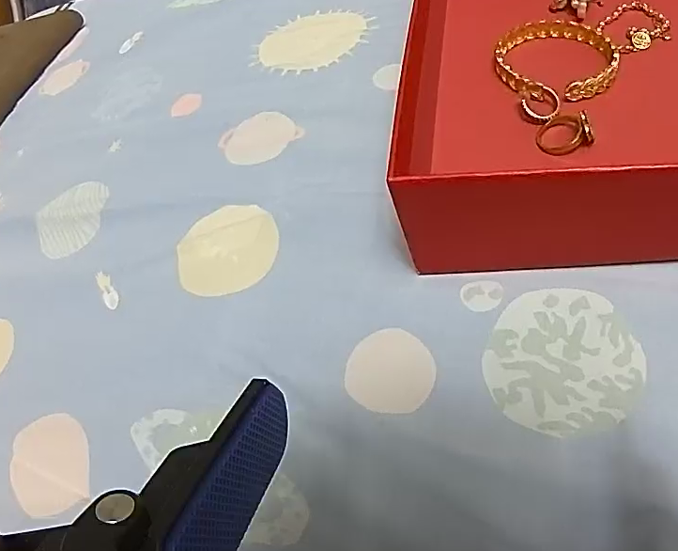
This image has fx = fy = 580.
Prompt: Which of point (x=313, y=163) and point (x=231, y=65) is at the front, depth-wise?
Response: point (x=313, y=163)

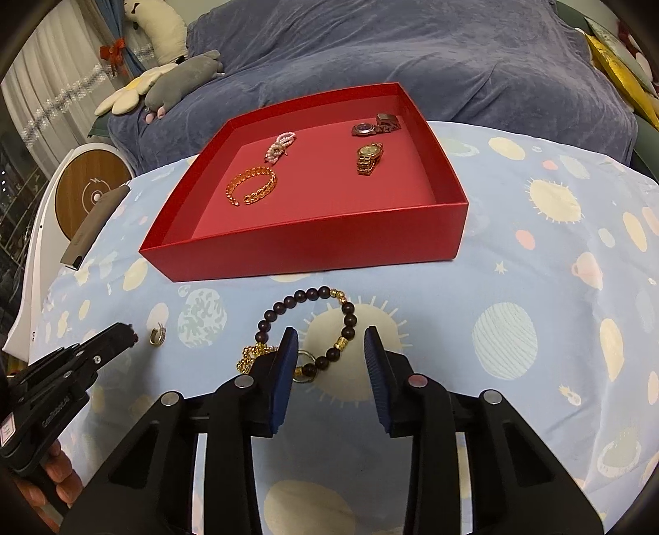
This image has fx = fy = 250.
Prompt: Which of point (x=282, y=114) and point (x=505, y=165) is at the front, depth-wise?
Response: point (x=505, y=165)

